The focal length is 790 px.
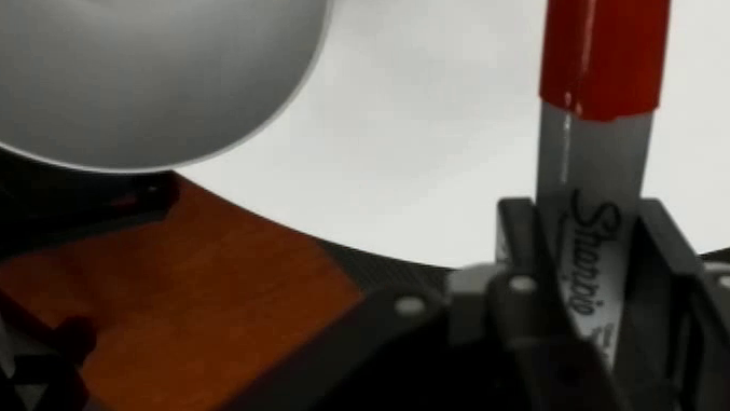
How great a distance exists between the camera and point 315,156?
40.4cm

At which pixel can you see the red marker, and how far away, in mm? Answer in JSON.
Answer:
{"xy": [602, 87], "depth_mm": 140}

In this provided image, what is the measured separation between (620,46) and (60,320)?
61.77 inches

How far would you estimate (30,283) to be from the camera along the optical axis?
1.497 m

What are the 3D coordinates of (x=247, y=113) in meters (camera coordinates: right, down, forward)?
(-0.046, -0.037, 0.319)

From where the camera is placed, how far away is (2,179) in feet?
4.689

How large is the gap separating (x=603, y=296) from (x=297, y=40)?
0.607 ft

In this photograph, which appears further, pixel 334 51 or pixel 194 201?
pixel 194 201

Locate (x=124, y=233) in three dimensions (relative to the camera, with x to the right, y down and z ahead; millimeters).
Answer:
(-420, 48, 1439)

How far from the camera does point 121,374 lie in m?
1.658

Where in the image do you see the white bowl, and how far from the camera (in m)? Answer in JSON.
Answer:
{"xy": [63, 11], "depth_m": 0.345}

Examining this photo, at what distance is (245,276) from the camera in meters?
1.501

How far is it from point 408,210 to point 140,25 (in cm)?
16.4

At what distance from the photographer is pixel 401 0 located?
0.349m

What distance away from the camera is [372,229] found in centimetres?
43.4

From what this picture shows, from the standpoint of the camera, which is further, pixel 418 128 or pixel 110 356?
pixel 110 356

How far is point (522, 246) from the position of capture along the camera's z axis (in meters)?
0.143

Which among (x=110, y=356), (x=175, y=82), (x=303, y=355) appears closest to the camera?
(x=303, y=355)
